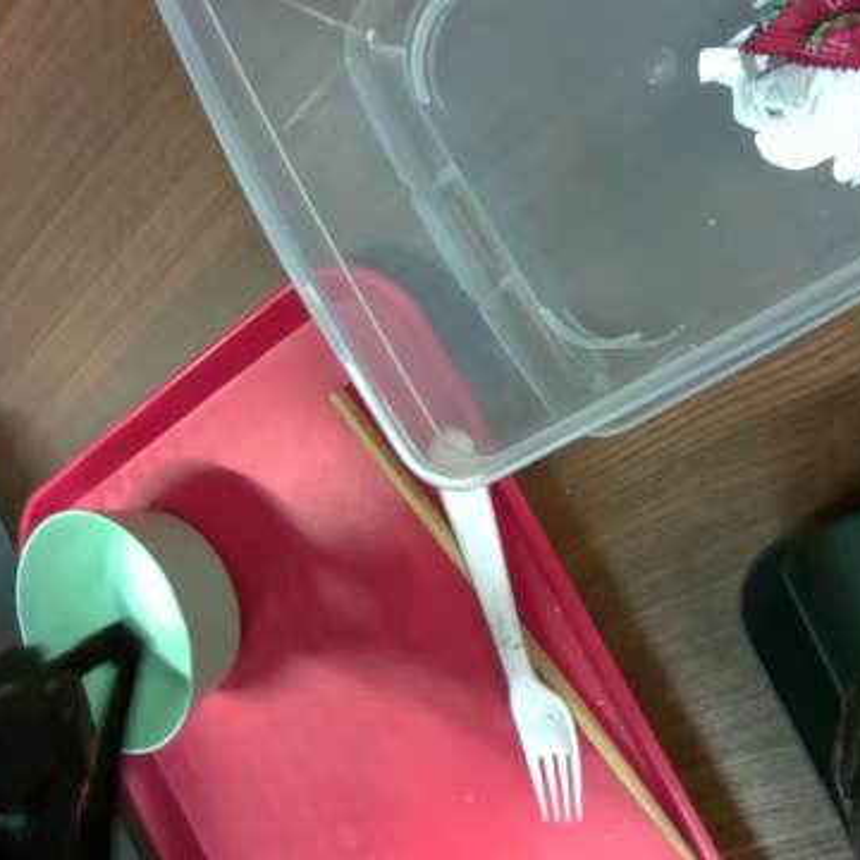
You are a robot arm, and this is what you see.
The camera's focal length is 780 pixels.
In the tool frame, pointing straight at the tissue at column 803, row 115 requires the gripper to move up.
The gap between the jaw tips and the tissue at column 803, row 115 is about 20 cm.
